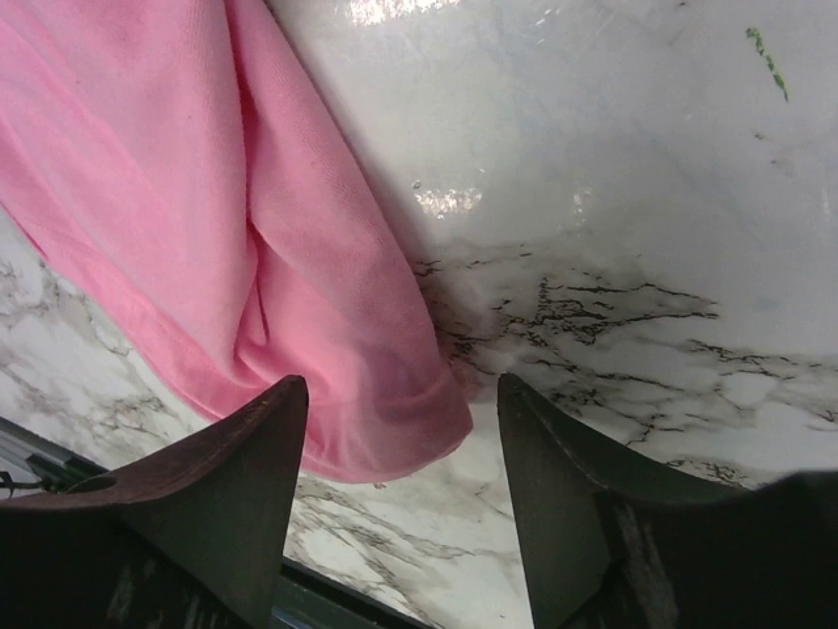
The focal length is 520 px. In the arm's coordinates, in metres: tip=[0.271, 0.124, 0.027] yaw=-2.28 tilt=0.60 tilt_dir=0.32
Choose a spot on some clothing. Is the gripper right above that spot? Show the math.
Clothing: at (181, 176)
Spot straight below the gripper: (407, 378)
Error right in the image ~ -0.067 m
Error up in the image ~ 0.053 m
Image right, in the arm's axes = (cos(yaw), sin(yaw)) = (cos(-2.28), sin(-2.28)) = (-0.651, -0.759)
Image up, in the arm's axes = (-sin(yaw), cos(yaw)) = (0.759, -0.651)
Move = error right * image right + error up * image up = -0.067 * (-0.651, -0.759) + 0.053 * (0.759, -0.651) = (0.084, 0.016) m
New position = tip + move = (0.271, 0.124) + (0.084, 0.016) = (0.355, 0.140) m
Length of the move = sqrt(0.084**2 + 0.016**2) = 0.086 m
Lined up (within 0.02 m)? 0.086 >= 0.02, so no
